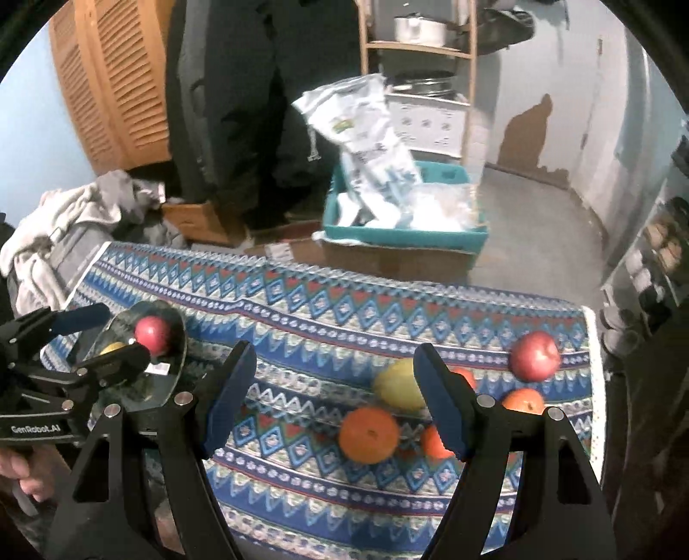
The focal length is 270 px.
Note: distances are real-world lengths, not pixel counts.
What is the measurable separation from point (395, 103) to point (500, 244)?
2.355 feet

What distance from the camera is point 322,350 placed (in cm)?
35.5

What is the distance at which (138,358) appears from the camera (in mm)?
124

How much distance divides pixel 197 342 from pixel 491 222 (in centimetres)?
117.4

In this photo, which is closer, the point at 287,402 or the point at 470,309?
the point at 287,402

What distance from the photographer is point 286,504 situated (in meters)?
0.220

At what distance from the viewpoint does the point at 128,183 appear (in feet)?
2.385

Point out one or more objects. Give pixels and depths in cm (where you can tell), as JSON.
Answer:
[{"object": "loose round orange", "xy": [368, 435], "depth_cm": 23.8}, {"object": "scalloped glass plate", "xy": [172, 371]}, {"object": "yellow fruit", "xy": [111, 347]}, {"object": "red apple", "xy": [151, 334], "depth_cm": 32.7}]

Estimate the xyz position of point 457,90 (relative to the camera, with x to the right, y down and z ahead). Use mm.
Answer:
(379, -575, 595)

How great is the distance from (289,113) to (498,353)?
0.636 metres

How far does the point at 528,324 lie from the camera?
12.84 inches

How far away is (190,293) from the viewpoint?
1.444ft

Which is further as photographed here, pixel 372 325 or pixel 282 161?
pixel 282 161

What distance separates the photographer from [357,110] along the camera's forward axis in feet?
1.648

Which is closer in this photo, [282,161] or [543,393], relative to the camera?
[543,393]

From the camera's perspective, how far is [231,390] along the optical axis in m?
0.083

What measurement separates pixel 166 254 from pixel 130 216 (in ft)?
1.598

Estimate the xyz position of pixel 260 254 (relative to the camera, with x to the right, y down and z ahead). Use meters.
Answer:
(-0.225, -0.076, 0.798)
